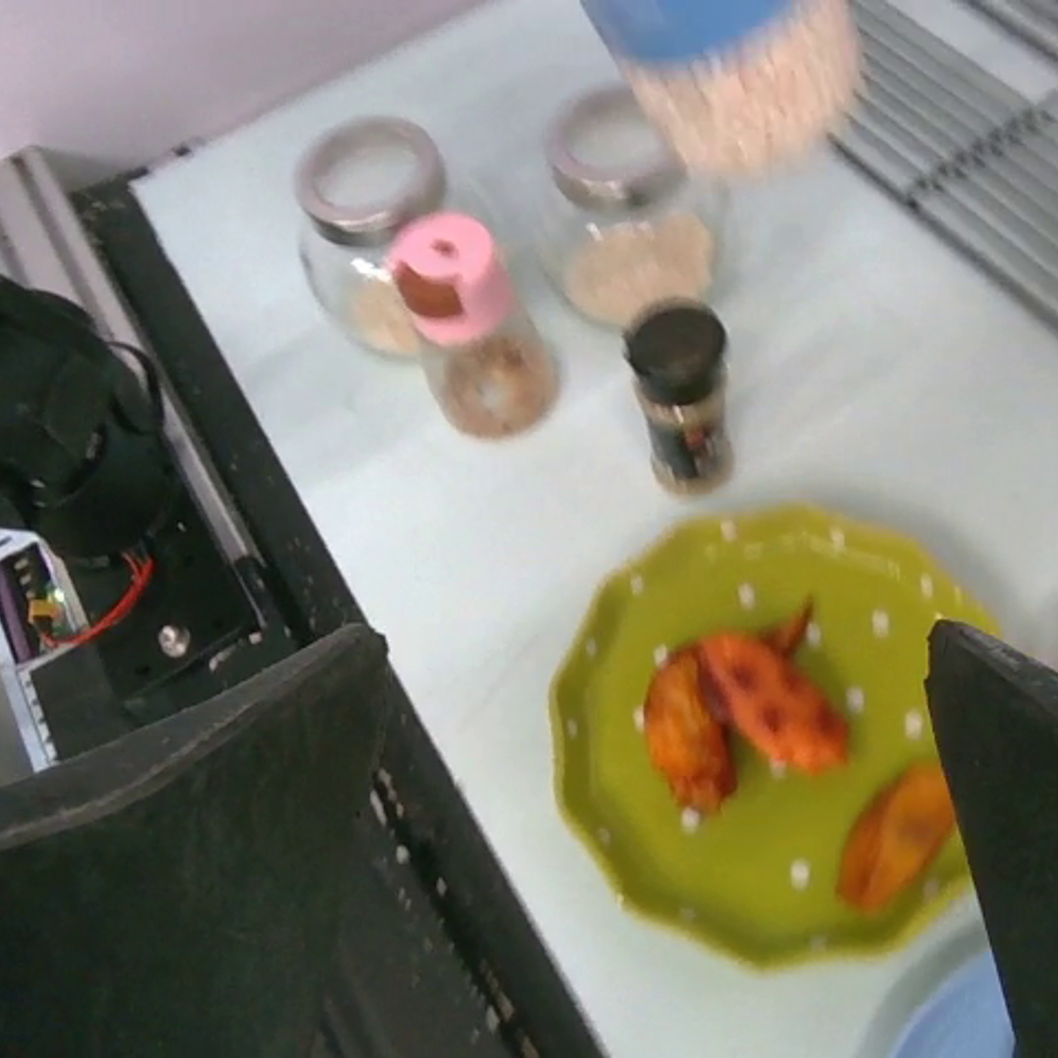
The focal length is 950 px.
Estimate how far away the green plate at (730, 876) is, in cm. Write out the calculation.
True size ≈ 19.0 cm
Edges: (740, 957), (790, 508)
Size in the image = sqrt((790 - 740)^2 + (957 - 508)^2) = 452 px
Depth = focal length * true size / size in the image = 950 * 19.0 / 452 = 39.9 cm
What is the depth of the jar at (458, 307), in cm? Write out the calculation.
True size ≈ 11.4 cm
Edges: (416, 221), (520, 430)
Size in the image = sqrt((520 - 416)^2 + (430 - 221)^2) = 233 px
Depth = focal length * true size / size in the image = 950 * 11.4 / 233 = 46.5 cm
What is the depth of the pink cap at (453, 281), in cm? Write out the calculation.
True size ≈ 5.7 cm
Edges: (425, 216), (477, 337)
Size in the image = sqrt((477 - 425)^2 + (337 - 216)^2) = 132 px
Depth = focal length * true size / size in the image = 950 * 5.7 / 132 = 41.0 cm
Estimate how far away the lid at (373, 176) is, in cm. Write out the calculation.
True size ≈ 6.7 cm
Edges: (311, 219), (430, 138)
Size in the image = sqrt((430 - 311)^2 + (219 - 138)^2) = 144 px
Depth = focal length * true size / size in the image = 950 * 6.7 / 144 = 44.2 cm
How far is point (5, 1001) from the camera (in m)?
0.063
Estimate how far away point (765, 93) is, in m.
0.229
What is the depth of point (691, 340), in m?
0.379
